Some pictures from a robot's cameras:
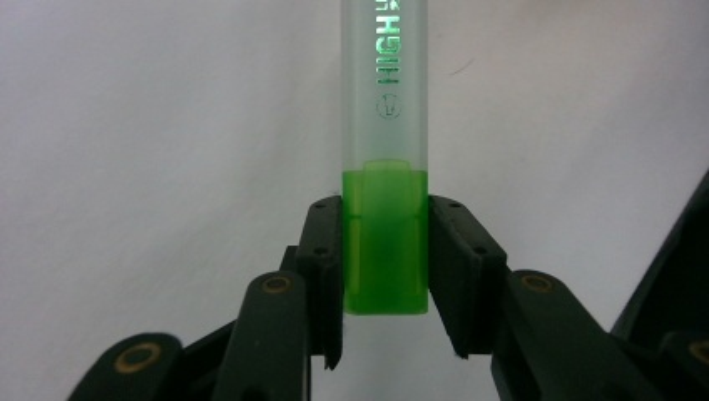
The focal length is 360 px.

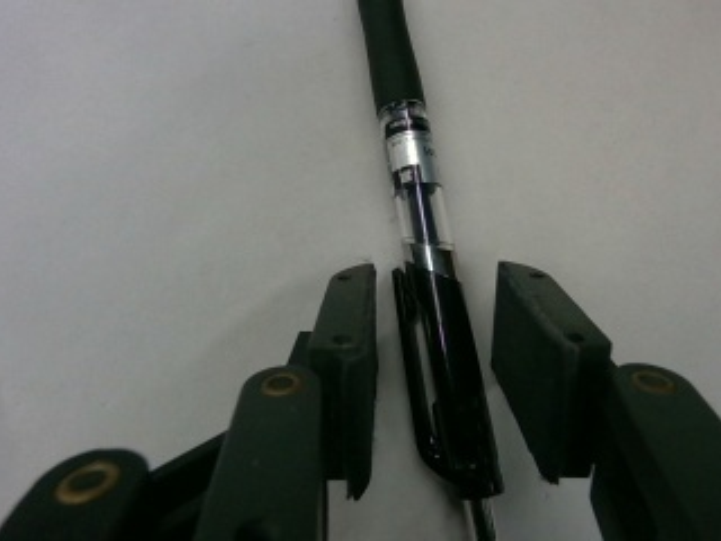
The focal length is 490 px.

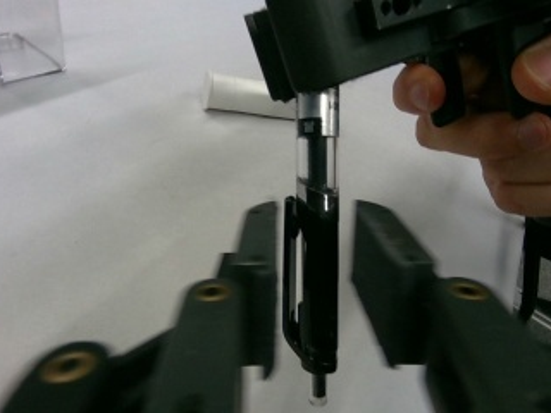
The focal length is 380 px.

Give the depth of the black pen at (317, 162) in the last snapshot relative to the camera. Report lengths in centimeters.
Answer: 9.4cm
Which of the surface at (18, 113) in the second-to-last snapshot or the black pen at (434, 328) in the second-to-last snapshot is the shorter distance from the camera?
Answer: The black pen at (434, 328) in the second-to-last snapshot
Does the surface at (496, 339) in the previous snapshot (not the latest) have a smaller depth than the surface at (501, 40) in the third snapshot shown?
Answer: Yes
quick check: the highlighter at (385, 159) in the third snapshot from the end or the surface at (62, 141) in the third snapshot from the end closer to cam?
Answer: The highlighter at (385, 159) in the third snapshot from the end
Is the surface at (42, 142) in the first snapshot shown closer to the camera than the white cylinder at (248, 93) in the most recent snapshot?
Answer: Yes
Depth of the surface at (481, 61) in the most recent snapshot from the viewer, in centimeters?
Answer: 13.6cm
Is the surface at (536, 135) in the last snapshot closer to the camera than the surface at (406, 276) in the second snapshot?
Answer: No
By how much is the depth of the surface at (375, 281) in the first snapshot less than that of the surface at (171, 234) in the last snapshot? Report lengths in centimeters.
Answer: 10.3cm
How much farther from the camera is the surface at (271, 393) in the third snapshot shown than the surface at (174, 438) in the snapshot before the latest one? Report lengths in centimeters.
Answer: 3.8cm
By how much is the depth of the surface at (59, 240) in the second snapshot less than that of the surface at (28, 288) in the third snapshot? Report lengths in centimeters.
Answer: 3.0cm
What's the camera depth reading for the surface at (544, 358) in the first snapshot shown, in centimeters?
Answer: 5.2cm
